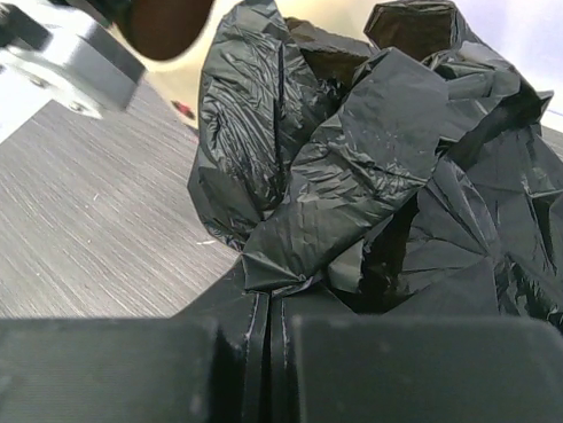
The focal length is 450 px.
How far is point (x=331, y=141) beyond point (x=380, y=412) as seen from the camera?
Around 7.7 centimetres.
Give the 3D distance separating point (x=383, y=324) and point (x=106, y=311).
Around 52.7 centimetres.
For this image, determine the depth of point (x=403, y=336).
Around 3.4 centimetres.
I need the actual distance from point (x=156, y=208) to point (x=380, y=412), not the on-screen one.
Around 56.1 centimetres.
Could you check which is nearer to the camera, point (x=383, y=324) or point (x=156, y=208)?
Point (x=383, y=324).
Based on this photo, what's the distance between point (x=150, y=180) and point (x=403, y=336)?
Around 59.0 centimetres.
Point (x=150, y=180): how much farther than point (x=106, y=311)?
Around 8.4 centimetres.
